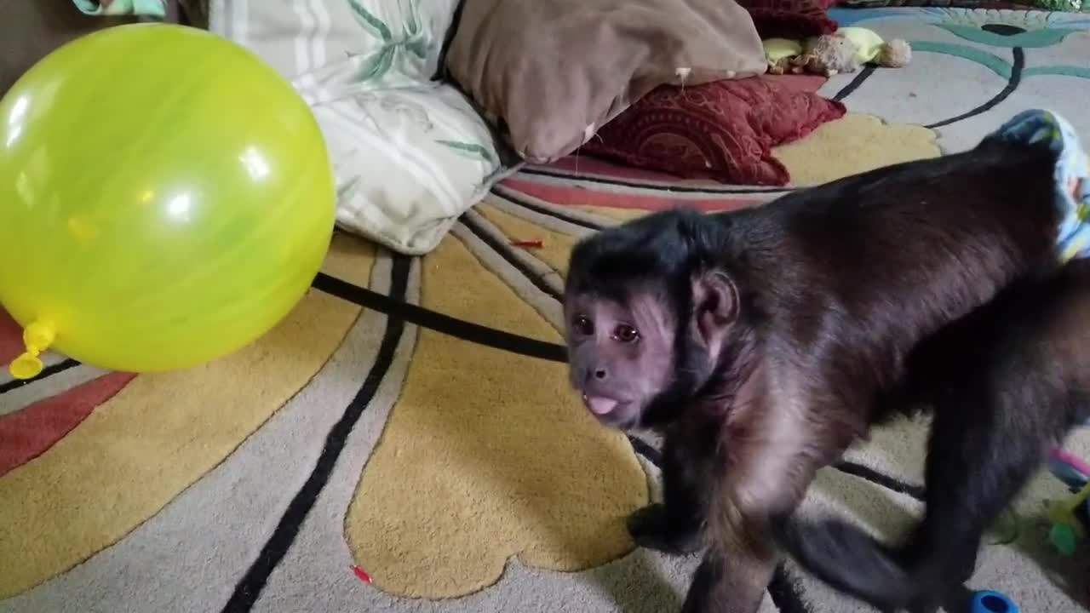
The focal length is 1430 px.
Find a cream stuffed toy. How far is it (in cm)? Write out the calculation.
Location: (835, 53)
Endpoints: (765, 55), (911, 49)
Size in the image = sqrt((911 - 765)**2 + (55 - 49)**2) = 146 px
Actual size ~ 22.8 cm
Distance from the camera = focal length * actual size / size in the image = 1430 * 22.8 / 146 = 223.3 cm
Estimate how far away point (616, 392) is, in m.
1.15
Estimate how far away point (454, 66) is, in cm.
183.1
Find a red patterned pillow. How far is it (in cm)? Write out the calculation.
Location: (716, 130)
Endpoints: (581, 147), (843, 112)
Size in the image = sqrt((843 - 581)**2 + (147 - 112)**2) = 264 px
Actual size ~ 34.1 cm
Distance from the camera = focal length * actual size / size in the image = 1430 * 34.1 / 264 = 184.7 cm
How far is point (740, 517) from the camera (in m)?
1.16
